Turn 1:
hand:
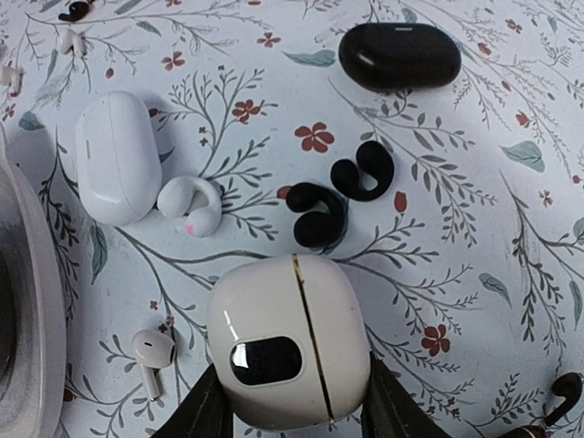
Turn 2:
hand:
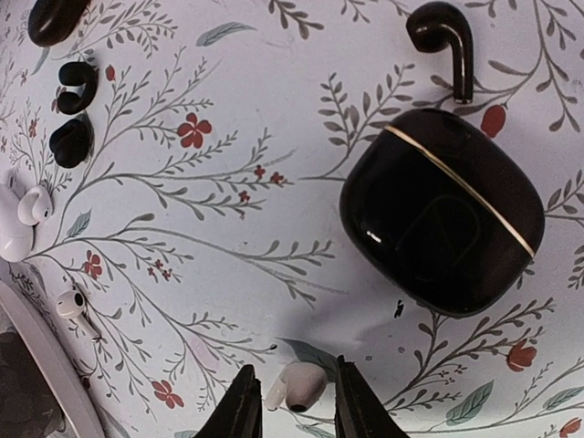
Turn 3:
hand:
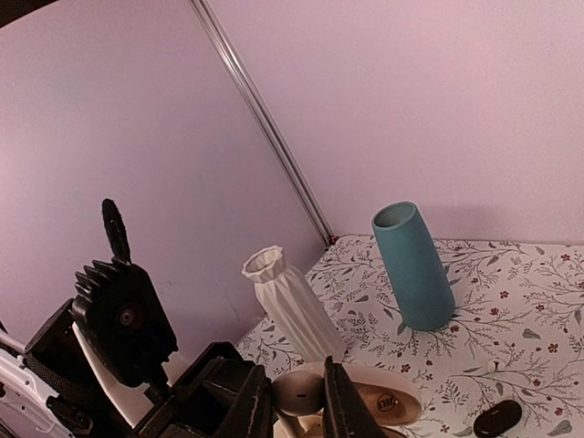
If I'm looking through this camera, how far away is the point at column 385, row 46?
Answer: About 19.1 inches.
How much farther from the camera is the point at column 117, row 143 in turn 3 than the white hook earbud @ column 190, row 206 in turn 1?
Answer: 18.3 inches.
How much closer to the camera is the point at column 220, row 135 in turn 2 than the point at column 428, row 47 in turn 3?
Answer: 13.0 inches.
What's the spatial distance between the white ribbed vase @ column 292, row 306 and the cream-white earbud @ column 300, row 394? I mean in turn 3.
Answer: About 14.6 inches.
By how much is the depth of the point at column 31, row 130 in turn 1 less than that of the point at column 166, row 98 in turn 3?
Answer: 20.3 inches.
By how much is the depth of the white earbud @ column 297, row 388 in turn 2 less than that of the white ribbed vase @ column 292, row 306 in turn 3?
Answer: 14.2 inches.
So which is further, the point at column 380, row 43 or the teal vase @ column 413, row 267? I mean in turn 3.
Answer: The point at column 380, row 43.
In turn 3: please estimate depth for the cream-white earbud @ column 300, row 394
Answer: About 3.4 inches.
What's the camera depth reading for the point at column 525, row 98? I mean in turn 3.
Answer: About 14.4 inches.
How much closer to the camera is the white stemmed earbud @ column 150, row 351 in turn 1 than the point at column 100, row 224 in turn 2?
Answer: 1.0 inches.
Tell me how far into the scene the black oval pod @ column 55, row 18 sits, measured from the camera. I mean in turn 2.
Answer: About 4.4 inches.
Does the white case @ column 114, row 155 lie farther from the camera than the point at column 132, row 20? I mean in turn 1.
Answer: Nope.
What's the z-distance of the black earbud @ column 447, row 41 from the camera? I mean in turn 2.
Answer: About 2.9 inches.
